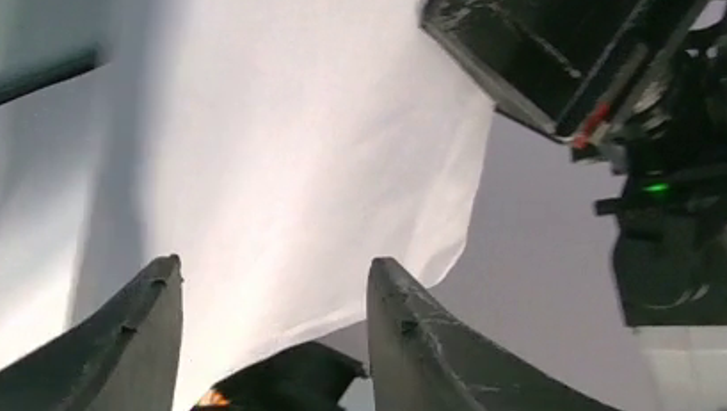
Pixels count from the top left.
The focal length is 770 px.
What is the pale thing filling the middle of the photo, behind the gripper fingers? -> It looks like a white sheet or piece of cloth.
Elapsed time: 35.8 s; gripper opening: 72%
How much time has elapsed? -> The elapsed time is 35.8 seconds.
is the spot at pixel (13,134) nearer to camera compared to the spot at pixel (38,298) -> Yes.
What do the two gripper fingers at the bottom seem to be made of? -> They look like they are made of dark grey plastic or metal.
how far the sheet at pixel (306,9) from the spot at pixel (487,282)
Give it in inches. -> 26.7 in.
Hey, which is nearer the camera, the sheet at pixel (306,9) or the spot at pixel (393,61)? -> The sheet at pixel (306,9).
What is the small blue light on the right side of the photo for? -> The light is green, not blue; its purpose isn't clear.
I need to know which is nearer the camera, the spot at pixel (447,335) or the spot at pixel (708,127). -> The spot at pixel (447,335).
